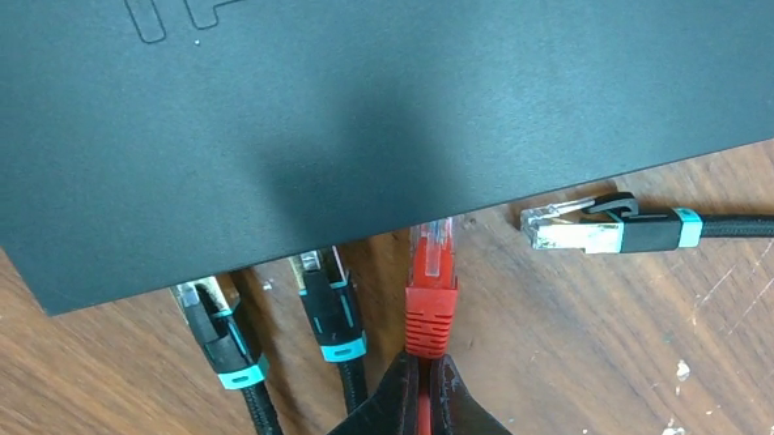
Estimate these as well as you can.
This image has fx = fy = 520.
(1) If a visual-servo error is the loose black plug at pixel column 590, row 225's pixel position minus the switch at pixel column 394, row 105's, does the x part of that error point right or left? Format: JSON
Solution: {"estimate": "right"}
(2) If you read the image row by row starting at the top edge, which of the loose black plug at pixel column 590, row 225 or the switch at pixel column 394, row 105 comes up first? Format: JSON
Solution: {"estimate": "the switch"}
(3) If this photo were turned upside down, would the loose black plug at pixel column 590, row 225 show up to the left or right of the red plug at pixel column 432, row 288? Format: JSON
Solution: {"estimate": "left"}
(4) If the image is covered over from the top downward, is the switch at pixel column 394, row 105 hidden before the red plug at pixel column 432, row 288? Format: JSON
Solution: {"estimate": "yes"}
